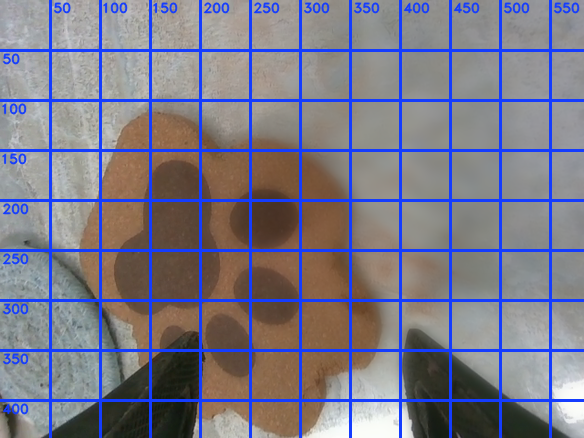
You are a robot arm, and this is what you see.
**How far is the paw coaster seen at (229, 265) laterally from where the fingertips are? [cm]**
The side offset from the fingertips to the paw coaster seen at (229, 265) works out to 2.6 cm to the left.

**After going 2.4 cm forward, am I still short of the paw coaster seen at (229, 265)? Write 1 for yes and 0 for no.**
1

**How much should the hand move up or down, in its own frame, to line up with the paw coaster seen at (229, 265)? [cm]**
Aligning the fingers with the paw coaster seen at (229, 265), as seen in the wrist camera, takes a vertical move of 0.4 cm up.

